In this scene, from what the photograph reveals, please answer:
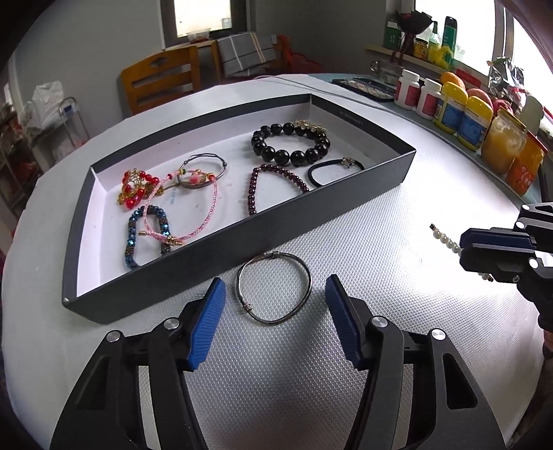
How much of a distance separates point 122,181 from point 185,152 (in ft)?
0.279

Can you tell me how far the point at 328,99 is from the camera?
0.350 metres

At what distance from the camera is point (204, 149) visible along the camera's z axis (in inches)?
8.89

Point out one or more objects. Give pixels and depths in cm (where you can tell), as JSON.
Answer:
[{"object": "silver bangle", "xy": [272, 289]}, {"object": "jewelry-filled tray", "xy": [221, 256], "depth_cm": 11.8}]

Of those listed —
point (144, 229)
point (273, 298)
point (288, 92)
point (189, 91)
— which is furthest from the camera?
point (189, 91)

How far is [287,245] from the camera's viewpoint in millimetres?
146

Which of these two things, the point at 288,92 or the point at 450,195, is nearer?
the point at 450,195

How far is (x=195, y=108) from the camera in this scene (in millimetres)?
336

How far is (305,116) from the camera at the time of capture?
0.882 feet

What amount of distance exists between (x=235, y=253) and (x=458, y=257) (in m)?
0.181

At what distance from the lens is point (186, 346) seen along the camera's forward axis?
0.211ft

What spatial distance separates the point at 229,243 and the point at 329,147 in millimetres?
169

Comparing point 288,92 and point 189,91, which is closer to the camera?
point 288,92

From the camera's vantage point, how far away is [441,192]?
0.184 metres

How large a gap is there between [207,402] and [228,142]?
24.7 cm

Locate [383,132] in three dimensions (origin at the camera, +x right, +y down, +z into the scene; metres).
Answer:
(0.109, -0.098, 0.180)

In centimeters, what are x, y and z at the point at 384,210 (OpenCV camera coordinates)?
(9.2, -1.5, 16.5)

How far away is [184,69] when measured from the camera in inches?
31.26
